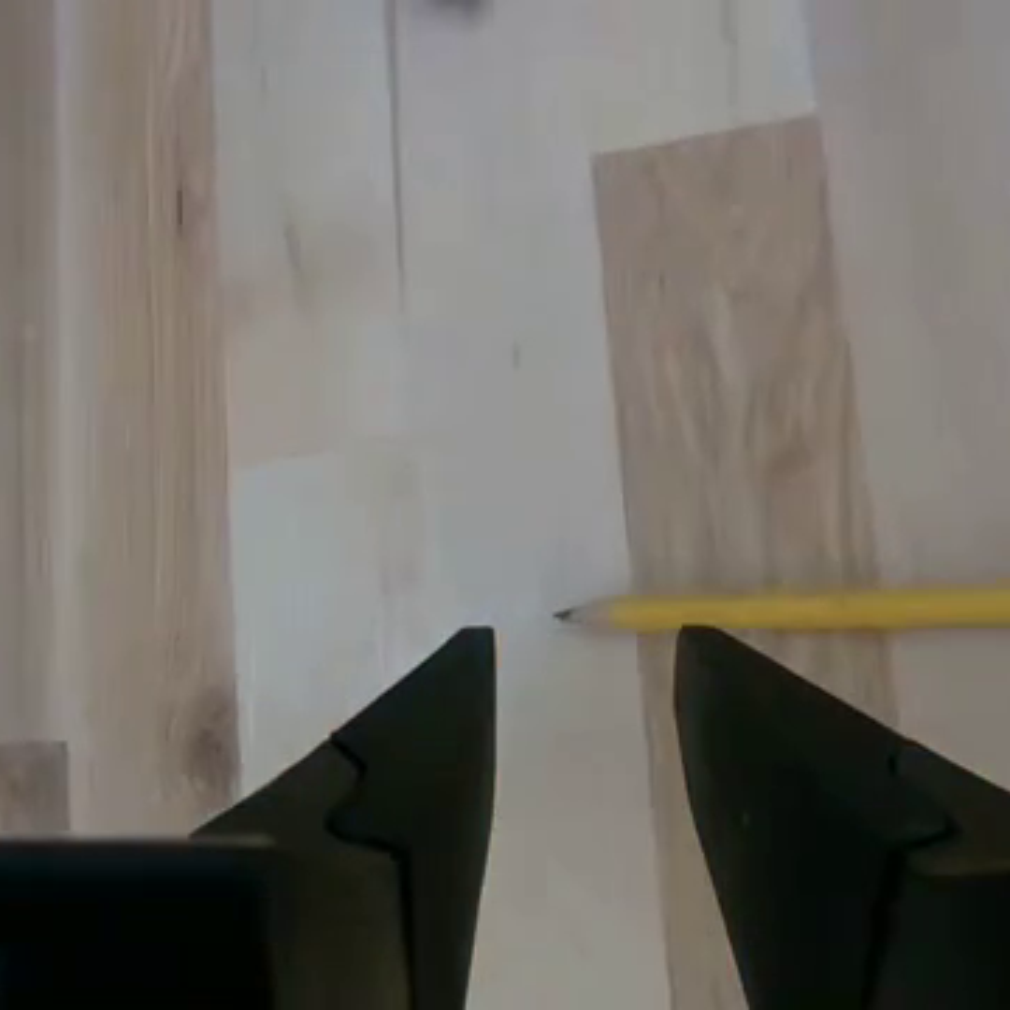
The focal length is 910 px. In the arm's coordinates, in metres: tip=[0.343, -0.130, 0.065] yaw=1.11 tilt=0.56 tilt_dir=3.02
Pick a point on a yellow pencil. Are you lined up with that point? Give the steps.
Yellow pencil: pixel (980, 601)
Spot straight below the gripper: (636, 673)
Gap right in the picture ≈ 0.062 m
Gap up in the picture ≈ 0.012 m
Picture right, in the arm's axes = (cos(yaw), sin(yaw)) = (cos(1.11), sin(1.11)) = (0.445, 0.896)
Picture up, in the arm's axes = (-sin(yaw), cos(yaw)) = (-0.896, 0.445)
Move = gap right × picture right + gap up × picture up = 0.062 × (0.445, 0.896) + 0.012 × (-0.896, 0.445) = (0.017, 0.061) m
New position = tip + move = (0.343, -0.130) + (0.017, 0.061) = (0.360, -0.069) m
Distance to move = √(0.017² + 0.061²) = 0.063 m
Lined up (within 0.02 m)? 0.063 ≥ 0.02, so no
